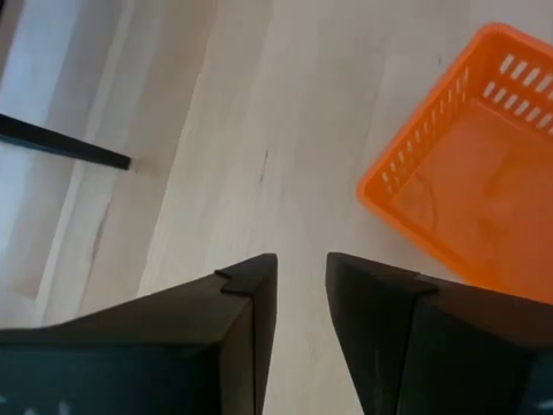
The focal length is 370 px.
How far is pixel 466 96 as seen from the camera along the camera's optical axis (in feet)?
0.761

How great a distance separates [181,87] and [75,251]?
0.533 feet

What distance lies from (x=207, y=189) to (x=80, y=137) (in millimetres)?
133

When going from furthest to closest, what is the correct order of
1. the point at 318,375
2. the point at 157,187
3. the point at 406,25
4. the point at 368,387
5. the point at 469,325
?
1. the point at 157,187
2. the point at 406,25
3. the point at 318,375
4. the point at 368,387
5. the point at 469,325

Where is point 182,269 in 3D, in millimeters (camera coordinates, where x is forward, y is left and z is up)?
(277, 71, -46)

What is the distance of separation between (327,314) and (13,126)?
0.227 m

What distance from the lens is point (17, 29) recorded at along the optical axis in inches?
14.06

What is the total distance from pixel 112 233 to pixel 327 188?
176 millimetres

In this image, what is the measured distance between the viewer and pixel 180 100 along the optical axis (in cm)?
30.1

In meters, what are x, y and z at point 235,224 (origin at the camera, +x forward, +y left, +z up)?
(0.273, 0.030, -0.012)

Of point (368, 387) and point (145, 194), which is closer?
point (368, 387)

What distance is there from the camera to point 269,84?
284 millimetres

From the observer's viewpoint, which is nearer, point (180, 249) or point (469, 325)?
point (469, 325)

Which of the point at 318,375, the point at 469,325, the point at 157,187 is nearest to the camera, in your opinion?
the point at 469,325

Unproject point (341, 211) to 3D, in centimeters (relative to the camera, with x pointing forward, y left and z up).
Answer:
(25.7, -4.4, -0.3)

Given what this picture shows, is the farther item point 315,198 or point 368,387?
point 315,198

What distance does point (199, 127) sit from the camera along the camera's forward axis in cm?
29.3

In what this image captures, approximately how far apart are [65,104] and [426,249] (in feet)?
1.057

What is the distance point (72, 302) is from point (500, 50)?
1.115ft

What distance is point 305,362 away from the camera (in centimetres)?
24.5

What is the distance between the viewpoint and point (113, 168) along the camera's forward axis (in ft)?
1.008

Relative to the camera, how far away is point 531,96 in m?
0.212

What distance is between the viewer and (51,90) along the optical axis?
0.336 metres
